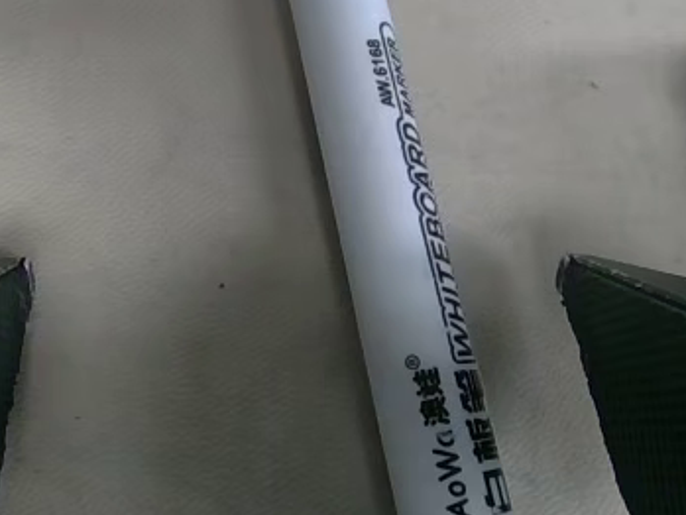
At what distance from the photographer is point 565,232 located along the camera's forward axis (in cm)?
12.2

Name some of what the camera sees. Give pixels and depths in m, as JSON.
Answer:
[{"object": "blue-capped marker", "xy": [401, 272], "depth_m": 0.099}]

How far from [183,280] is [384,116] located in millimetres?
35

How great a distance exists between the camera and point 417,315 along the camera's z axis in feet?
0.322

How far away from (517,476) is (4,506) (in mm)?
66

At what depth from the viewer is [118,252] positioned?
0.104 metres

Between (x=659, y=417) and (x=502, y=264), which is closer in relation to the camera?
(x=659, y=417)

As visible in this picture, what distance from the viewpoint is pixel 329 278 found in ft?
0.362

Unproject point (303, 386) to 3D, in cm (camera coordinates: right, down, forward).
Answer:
(-0.5, 1.7, 10.5)

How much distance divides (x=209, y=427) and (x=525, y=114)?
69mm

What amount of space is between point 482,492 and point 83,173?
0.218 feet

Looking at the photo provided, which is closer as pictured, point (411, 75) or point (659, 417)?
point (659, 417)

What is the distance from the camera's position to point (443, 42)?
12.8 cm

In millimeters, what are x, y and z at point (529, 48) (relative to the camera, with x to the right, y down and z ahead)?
(30, -35, 131)

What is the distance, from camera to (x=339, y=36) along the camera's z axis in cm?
10.7

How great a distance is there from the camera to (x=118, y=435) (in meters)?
0.096

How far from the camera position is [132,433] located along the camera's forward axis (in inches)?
3.80

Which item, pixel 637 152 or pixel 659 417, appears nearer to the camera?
pixel 659 417
